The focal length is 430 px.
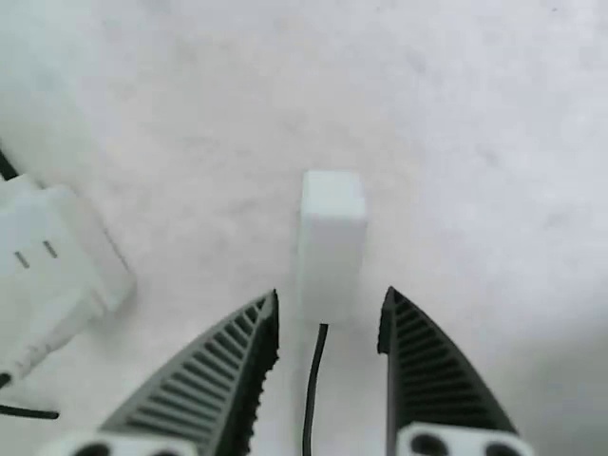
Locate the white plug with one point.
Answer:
(332,223)

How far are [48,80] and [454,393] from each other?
0.514 ft

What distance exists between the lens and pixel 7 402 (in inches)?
8.16

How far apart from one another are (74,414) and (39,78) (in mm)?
157

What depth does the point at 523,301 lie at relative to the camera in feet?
0.600

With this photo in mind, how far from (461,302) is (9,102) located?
7.46 inches

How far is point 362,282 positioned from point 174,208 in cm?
8.2

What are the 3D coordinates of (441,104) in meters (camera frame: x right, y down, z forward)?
(0.047, -0.043, 0.150)

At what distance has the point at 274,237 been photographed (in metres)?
0.171

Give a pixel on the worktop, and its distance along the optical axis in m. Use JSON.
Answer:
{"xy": [456, 114], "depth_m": 0.151}

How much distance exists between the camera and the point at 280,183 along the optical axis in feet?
0.531

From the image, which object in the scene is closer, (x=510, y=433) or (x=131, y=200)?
(x=510, y=433)

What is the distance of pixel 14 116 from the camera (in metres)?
0.152

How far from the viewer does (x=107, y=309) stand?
0.523ft

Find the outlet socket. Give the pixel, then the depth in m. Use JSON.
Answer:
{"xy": [52, 257], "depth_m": 0.153}

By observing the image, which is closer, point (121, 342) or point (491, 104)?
point (491, 104)

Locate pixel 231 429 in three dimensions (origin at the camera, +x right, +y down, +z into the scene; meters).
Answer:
(-0.014, 0.038, 0.082)

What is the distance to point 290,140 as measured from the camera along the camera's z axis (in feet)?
0.508

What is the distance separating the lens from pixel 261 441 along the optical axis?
216 millimetres

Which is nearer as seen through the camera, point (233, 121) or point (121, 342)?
point (233, 121)
